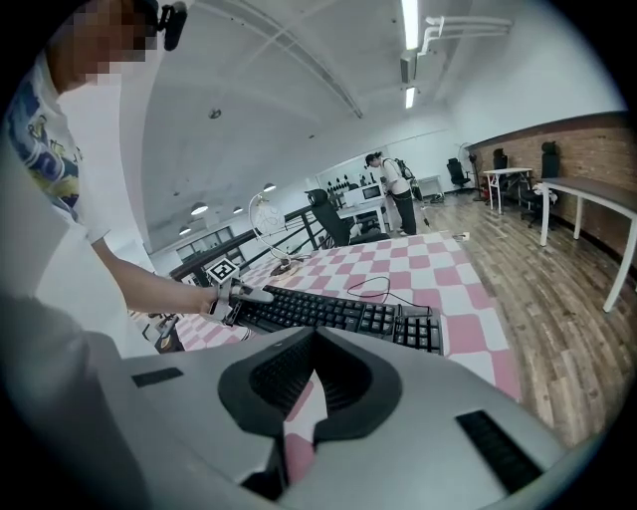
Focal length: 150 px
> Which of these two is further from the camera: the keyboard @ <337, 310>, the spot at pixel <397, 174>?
spot at pixel <397, 174>
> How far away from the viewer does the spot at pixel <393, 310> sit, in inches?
10.1
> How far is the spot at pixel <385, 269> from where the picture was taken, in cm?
48.0
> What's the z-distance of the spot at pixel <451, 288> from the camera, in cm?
28.7
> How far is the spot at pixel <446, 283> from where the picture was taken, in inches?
12.1
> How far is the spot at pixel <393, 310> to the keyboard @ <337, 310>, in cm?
11.0
